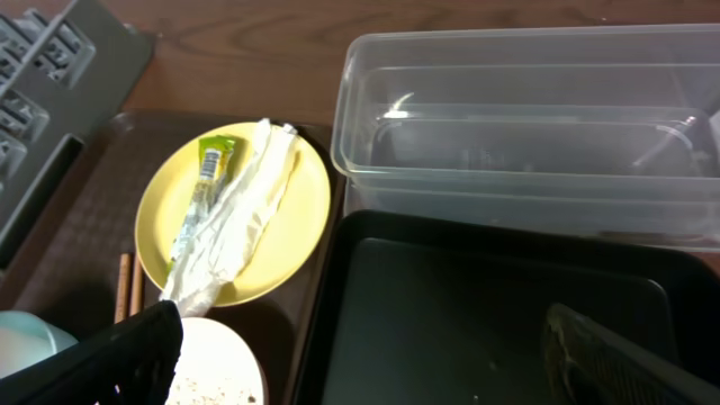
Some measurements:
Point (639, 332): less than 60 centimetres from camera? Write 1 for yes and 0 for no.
1
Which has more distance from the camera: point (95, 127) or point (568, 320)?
point (95, 127)
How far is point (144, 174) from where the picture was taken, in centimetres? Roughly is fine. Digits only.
39
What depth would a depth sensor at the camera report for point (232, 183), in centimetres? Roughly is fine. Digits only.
33
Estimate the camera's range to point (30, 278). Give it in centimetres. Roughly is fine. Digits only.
35
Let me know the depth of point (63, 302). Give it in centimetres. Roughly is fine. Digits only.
34
